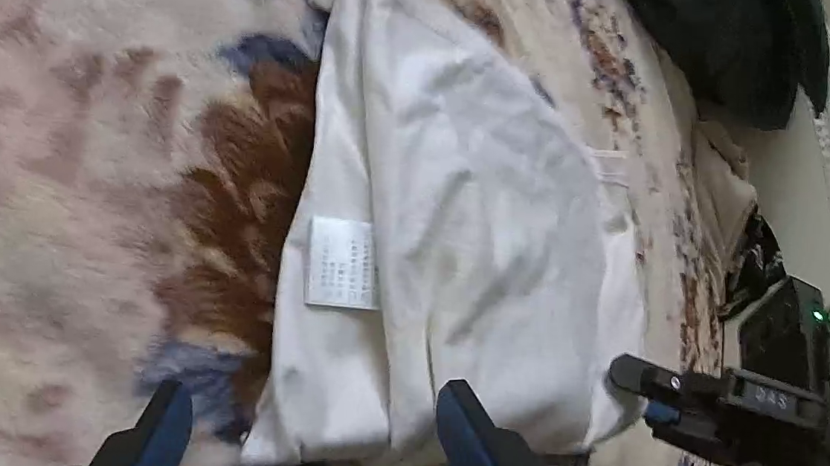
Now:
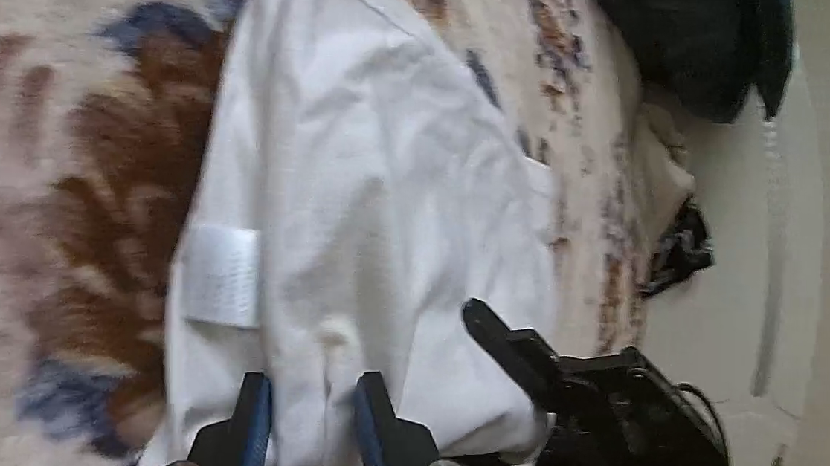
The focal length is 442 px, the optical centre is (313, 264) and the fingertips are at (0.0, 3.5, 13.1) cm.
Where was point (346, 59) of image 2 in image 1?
[422, 76]
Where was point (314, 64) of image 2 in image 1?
[400, 79]
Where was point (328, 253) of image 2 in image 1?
[426, 239]
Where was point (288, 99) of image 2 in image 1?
[383, 108]
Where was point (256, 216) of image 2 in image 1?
[365, 209]
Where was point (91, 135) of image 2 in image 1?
[216, 136]
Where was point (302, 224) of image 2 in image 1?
[408, 213]
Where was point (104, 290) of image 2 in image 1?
[228, 271]
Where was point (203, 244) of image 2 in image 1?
[322, 234]
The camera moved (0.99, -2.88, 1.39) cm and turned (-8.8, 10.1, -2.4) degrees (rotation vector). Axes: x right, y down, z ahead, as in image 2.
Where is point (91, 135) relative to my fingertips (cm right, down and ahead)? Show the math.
In image 1: (216, 136)
Lens distortion: too large to triangulate
Estimated depth: about 11.4 cm
Right of the camera: about -6.5 cm
Down from the camera: about -3.8 cm
Offset = (right, down, depth) - fingertips = (-6.5, -3.8, 11.4) - (0.0, 3.5, 13.1) = (-6.5, -7.3, -1.7) cm
Between the fingers? no
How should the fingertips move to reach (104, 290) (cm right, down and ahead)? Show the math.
In image 1: (228, 271)
Lens distortion: large, but it has little effect on this depth
With the camera's turn undone = (228, 271) rotated by (8.8, -10.1, 2.4) degrees = (143, 196)
Disparity in y = 196 - 290 = -94 px
Pixels from centre = 196 - 264 = -68 px
Depth = (focal length * move down - pixels from centre * move ahead) / disparity = (442 * (-2.88) - (-68) * 1.39) / (-94) = (-1272.96 - (-94.52)) / (-94) = -1178.44 / (-94) = 12.5 cm
Right of the camera: about -6.3 cm
Down from the camera: about 0.8 cm
Offset = (right, down, depth) - fingertips = (-6.3, 0.8, 12.5) - (0.0, 3.5, 13.1) = (-6.3, -2.7, -0.6) cm
Between the fingers? no
